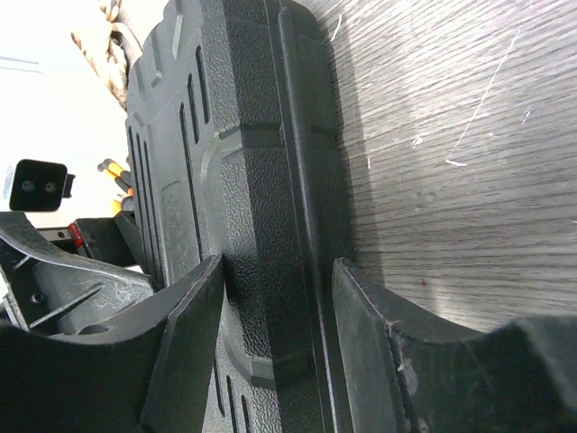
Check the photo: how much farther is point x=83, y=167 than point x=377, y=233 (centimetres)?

roughly 40.0 cm

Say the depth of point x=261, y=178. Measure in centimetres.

roughly 13.2 cm

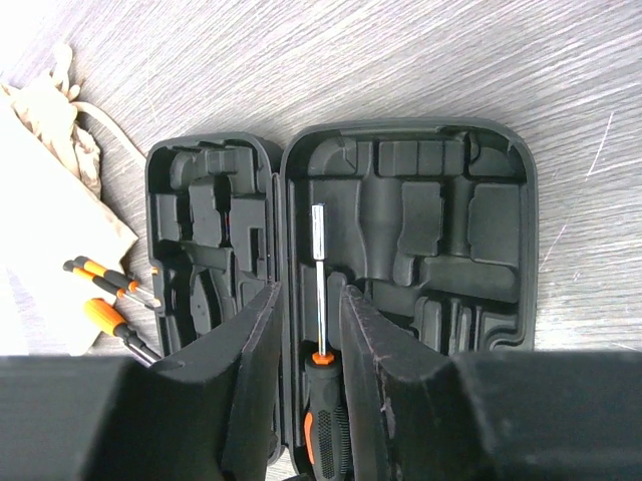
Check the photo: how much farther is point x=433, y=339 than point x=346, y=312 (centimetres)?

roughly 9.7 cm

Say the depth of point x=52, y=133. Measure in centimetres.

roughly 42.6 cm

